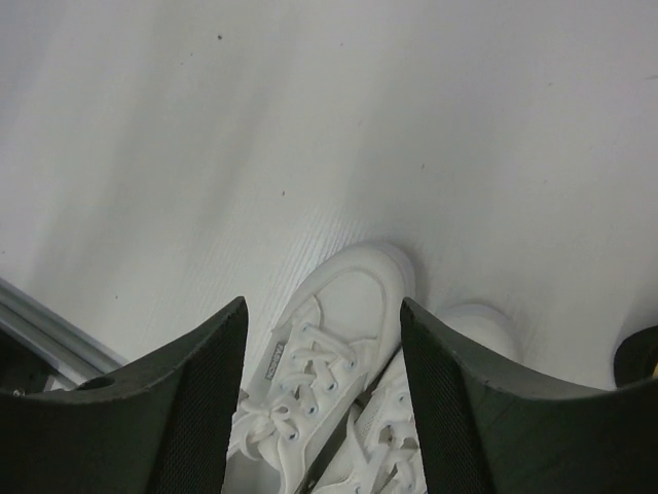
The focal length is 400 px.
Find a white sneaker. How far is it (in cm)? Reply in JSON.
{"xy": [334, 339], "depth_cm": 26.4}
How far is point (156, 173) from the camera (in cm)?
39.3
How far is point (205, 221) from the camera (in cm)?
37.2
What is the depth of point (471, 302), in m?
0.298
